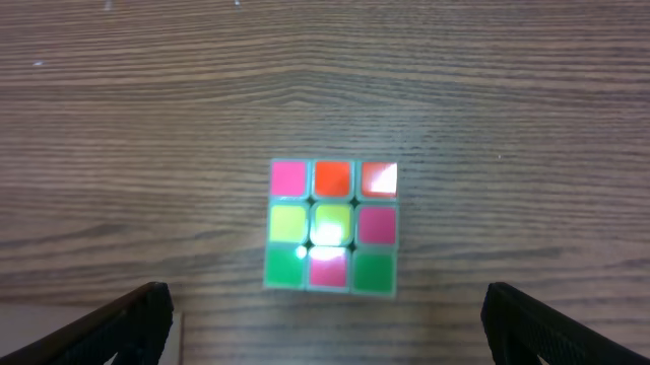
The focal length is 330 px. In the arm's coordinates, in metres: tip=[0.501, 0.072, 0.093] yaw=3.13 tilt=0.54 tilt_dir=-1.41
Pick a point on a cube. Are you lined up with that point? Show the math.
Cube: pixel (332, 217)
Spot straight below the gripper: (331, 276)
Gap right in the image ~ 0.000 m
Gap up in the image ~ 0.024 m
Image right, in the arm's axes = (cos(yaw), sin(yaw)) = (cos(3.13), sin(3.13)) = (-1.000, 0.012)
Image up, in the arm's axes = (-sin(yaw), cos(yaw)) = (-0.012, -1.000)
Move = gap right * image right + gap up * image up = 0.000 * (-1.000, 0.012) + 0.024 * (-0.012, -1.000) = (0.000, -0.024) m
Goal = tip + move = (0.501, 0.072) + (0.000, -0.024) = (0.501, 0.048) m
Distance to move = sqrt(0.000**2 + (-0.024)**2) = 0.024 m
Lined up (within 0.02 m)? 0.024 >= 0.02, so no
